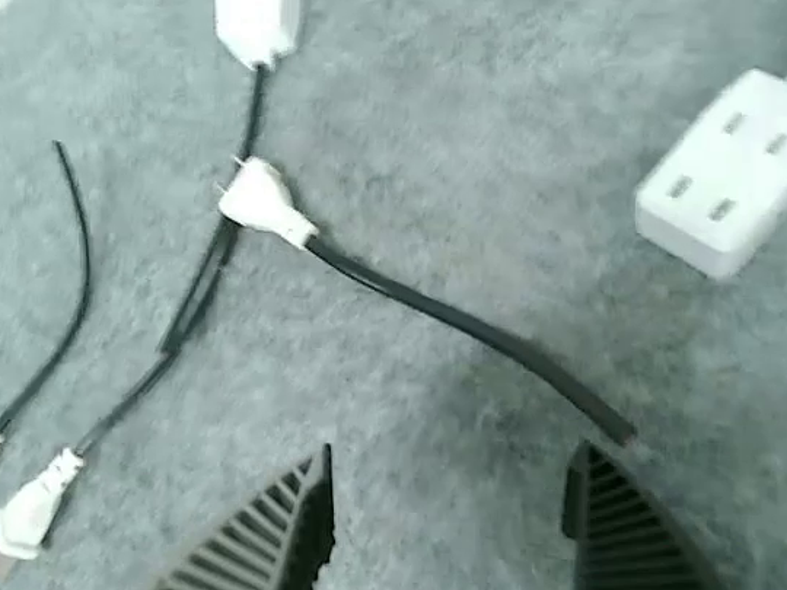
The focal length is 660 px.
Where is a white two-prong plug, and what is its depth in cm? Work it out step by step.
Location: (22, 520)
Endpoints: (4, 556), (51, 462)
Apparent size = √((51 - 4)² + (556 - 462)²) = 105 px
Actual size ≈ 3.1 cm
Depth = focal length × actual size / apparent size = 660 × 3.1 / 105 = 19.5 cm
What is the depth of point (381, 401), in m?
0.185
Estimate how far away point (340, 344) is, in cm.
19.5
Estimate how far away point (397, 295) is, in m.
0.188
